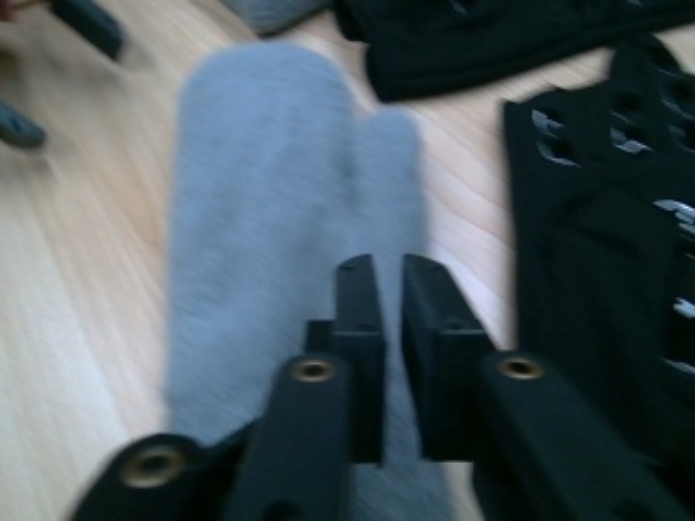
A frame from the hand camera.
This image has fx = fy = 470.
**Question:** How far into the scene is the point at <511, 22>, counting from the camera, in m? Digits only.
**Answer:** 0.232

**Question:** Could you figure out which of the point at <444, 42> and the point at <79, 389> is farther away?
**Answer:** point at <444, 42>

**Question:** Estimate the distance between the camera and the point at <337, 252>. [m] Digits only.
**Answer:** 0.172

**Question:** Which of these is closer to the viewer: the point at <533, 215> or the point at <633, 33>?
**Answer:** point at <533, 215>

